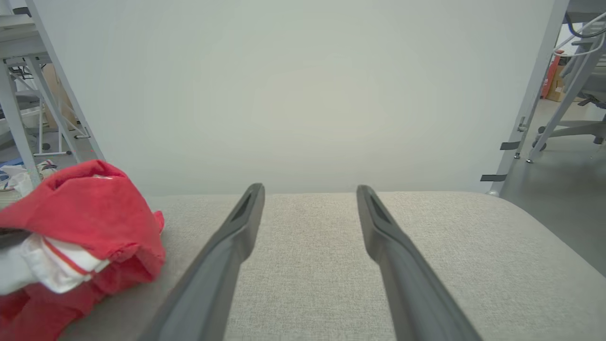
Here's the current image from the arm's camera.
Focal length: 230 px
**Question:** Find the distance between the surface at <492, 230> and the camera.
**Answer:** Somewhere near 13.6in.

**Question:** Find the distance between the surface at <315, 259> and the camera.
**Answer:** Somewhere near 12.0in.

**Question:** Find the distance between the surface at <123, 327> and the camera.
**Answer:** Somewhere near 9.3in.

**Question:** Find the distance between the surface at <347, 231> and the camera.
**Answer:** Somewhere near 13.9in.

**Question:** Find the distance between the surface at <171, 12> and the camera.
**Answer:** Somewhere near 19.9in.

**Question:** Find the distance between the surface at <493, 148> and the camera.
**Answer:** Somewhere near 22.7in.

